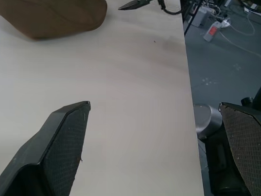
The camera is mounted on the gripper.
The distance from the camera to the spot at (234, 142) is 9 cm.
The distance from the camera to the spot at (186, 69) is 42 cm.
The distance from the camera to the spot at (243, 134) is 8 cm.
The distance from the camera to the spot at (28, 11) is 32 cm.
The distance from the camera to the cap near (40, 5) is 32 cm.
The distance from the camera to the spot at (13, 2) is 31 cm.
